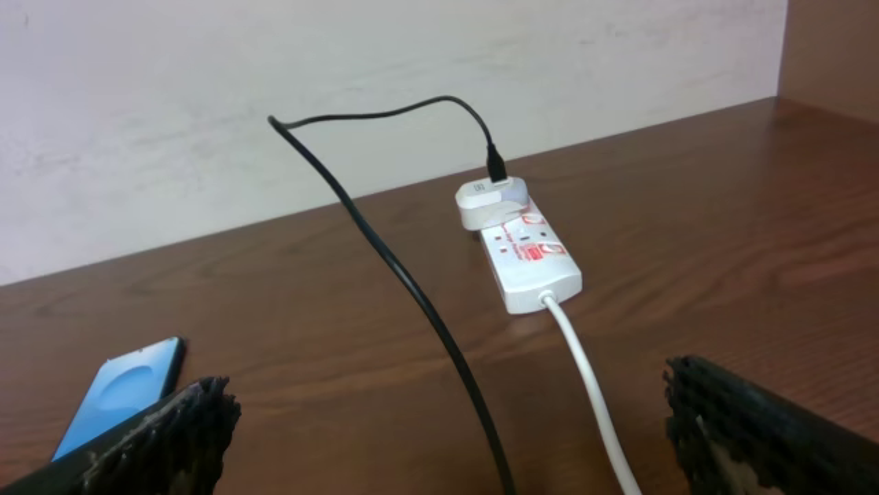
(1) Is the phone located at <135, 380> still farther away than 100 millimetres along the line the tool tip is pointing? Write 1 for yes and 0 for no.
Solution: 1
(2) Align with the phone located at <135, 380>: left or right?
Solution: left
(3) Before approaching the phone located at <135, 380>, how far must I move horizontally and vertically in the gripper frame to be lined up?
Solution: left: 254 millimetres, then down: 187 millimetres
